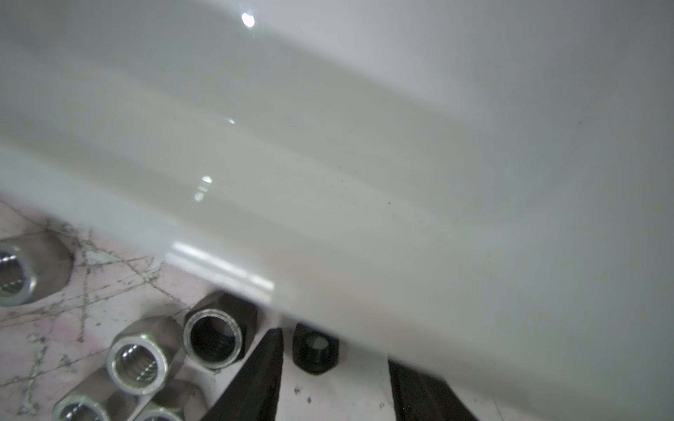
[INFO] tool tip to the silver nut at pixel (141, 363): 7.8 cm
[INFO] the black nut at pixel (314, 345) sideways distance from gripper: Left 0.8 cm
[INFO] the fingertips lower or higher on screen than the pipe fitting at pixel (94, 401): Higher
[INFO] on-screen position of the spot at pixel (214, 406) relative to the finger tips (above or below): Below
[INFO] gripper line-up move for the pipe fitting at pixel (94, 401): Left 9.3 cm; down 1.5 cm
